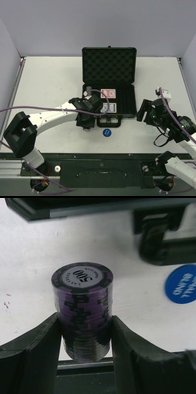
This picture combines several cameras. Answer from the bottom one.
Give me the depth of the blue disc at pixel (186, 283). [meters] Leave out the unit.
0.199

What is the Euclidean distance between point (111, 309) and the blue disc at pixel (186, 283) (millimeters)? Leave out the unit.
119

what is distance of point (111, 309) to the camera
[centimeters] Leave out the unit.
12.4

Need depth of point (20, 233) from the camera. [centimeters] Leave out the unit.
16.8

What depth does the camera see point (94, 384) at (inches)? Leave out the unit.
11.9

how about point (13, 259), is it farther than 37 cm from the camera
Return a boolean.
false

